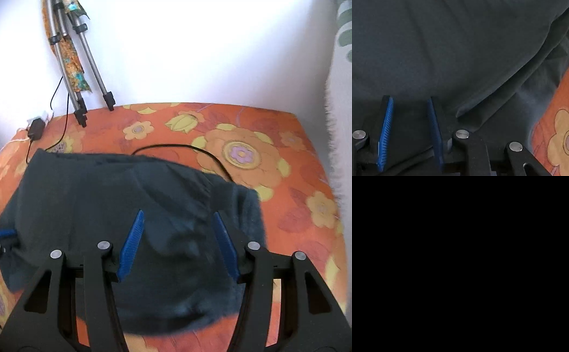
the folded dark pants seen at (x=414, y=14)–the spot at pixel (x=492, y=60) distance (cm):
8
depth reading for the folded dark pants seen at (x=414, y=14) (cm):
14
the spot at pixel (x=417, y=156) depth value (cm):
10
distance from camera to the spot at pixel (x=397, y=137) (cm):
10
